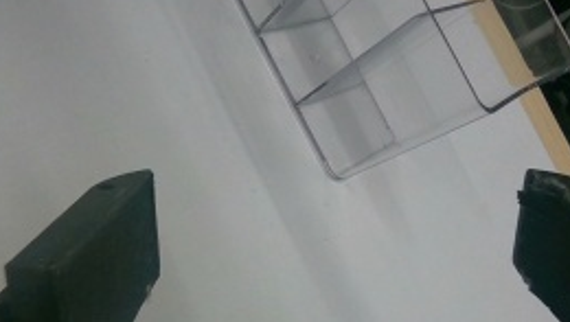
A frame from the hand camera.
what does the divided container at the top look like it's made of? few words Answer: clear rigid plastic, maybe acrylic
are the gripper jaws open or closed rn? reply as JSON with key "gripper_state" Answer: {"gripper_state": "open"}
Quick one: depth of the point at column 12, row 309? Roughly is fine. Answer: 0.06 meters
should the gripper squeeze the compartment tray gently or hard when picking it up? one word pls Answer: Gently
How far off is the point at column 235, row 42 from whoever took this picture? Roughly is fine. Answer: 0.23 meters
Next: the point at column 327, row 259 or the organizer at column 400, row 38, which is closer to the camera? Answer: the organizer at column 400, row 38
